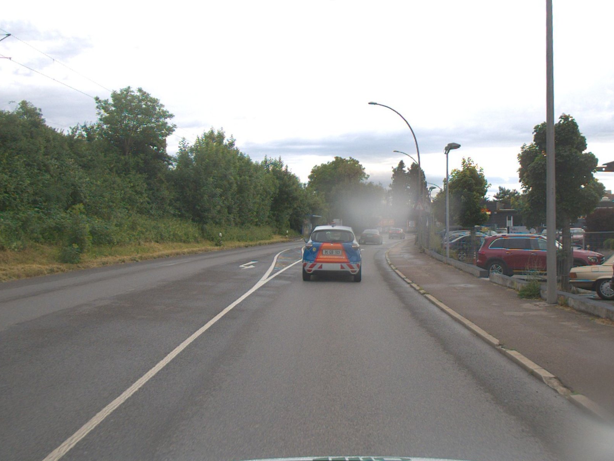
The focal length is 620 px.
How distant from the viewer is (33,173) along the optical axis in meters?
24.8

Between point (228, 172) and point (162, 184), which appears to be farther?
point (228, 172)

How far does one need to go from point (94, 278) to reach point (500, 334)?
11937 millimetres

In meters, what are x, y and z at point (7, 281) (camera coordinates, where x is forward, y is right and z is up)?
(16.12, -7.63, -1.25)

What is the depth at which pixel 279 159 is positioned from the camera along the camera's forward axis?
76.5m

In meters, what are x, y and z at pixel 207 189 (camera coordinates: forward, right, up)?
(43.33, -6.87, 2.67)

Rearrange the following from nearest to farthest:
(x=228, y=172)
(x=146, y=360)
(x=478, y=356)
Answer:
(x=146, y=360) < (x=478, y=356) < (x=228, y=172)

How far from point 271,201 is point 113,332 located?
208ft

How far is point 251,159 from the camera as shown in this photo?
2264 inches

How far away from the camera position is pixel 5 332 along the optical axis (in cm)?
845

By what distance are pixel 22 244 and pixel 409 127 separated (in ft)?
94.4

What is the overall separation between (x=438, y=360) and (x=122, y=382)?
11.4ft

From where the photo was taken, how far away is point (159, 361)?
682 cm

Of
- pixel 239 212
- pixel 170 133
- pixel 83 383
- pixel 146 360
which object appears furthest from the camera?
pixel 239 212

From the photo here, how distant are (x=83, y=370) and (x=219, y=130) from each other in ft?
176

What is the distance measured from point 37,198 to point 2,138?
2.59m

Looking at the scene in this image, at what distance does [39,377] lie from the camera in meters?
6.03

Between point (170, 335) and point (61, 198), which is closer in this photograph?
point (170, 335)

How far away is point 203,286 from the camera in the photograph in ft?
49.7

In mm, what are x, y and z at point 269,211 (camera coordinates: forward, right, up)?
(70954, -4231, 2091)

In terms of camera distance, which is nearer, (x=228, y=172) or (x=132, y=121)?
(x=132, y=121)

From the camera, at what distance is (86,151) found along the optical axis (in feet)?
101

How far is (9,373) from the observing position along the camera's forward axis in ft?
20.5
